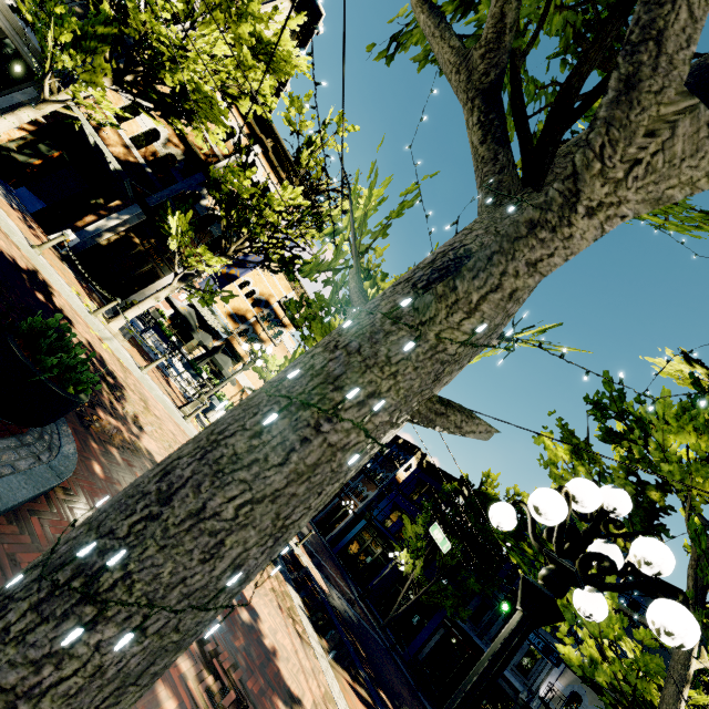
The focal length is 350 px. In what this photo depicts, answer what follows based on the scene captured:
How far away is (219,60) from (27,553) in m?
12.9

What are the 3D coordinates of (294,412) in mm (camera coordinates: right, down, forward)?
(-123, 118, 720)

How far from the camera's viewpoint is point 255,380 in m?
35.9

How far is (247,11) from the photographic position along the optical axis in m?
9.52

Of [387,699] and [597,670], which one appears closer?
[597,670]

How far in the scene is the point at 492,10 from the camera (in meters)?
1.08

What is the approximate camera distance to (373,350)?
0.79 metres

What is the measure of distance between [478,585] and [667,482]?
18.1 m

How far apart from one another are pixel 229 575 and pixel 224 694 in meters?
4.49

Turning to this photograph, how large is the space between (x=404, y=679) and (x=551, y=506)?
18.9m

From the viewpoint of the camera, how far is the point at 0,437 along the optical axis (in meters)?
3.19

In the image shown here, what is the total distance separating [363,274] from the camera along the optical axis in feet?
47.3

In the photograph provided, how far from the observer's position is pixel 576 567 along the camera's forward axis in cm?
265

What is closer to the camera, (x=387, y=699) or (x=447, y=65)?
(x=447, y=65)

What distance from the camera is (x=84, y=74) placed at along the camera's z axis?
919cm

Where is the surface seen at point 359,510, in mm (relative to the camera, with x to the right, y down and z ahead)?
(452, 14119, 32156)

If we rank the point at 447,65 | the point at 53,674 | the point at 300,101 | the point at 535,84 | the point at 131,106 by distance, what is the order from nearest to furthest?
1. the point at 53,674
2. the point at 447,65
3. the point at 535,84
4. the point at 300,101
5. the point at 131,106

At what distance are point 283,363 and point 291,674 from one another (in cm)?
933

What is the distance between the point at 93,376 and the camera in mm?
3824

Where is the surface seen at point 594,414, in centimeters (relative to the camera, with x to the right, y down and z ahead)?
(474, 119, 701)

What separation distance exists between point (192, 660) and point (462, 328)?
15.2 feet

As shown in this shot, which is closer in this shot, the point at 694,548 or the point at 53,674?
the point at 53,674

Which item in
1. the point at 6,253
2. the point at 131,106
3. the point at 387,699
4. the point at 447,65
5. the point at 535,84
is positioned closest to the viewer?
the point at 447,65
